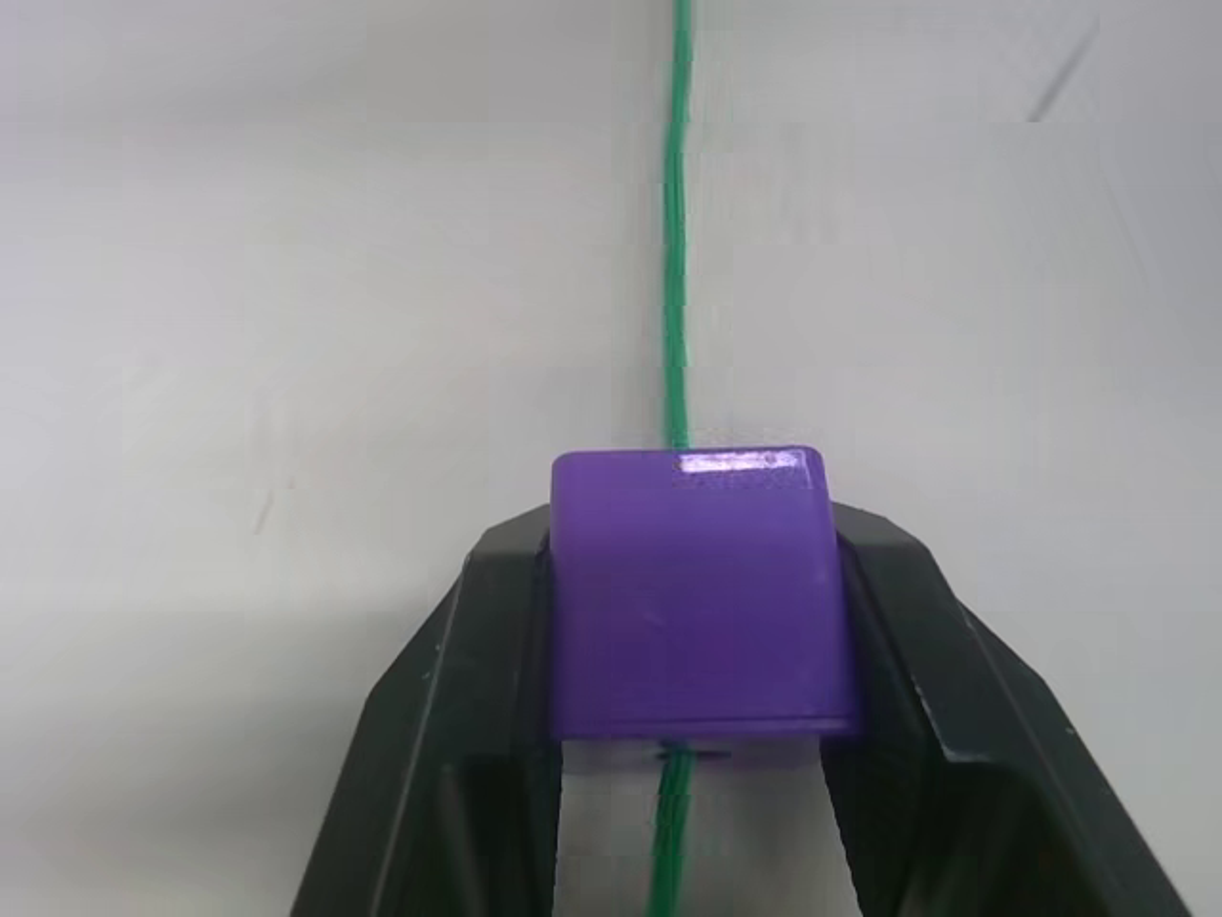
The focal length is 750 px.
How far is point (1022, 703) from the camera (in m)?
0.060
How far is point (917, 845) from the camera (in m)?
0.060
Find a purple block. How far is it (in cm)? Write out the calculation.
Position in the image: (699, 587)
Edges: (697, 450), (705, 740)
Size in the image = sqrt((705 - 697)^2 + (740 - 450)^2) = 290 px
Real size ≈ 2.8 cm
Distance = focal length * real size / size in the image = 750 * 2.8 / 290 = 7.2 cm
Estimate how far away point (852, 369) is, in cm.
11.4
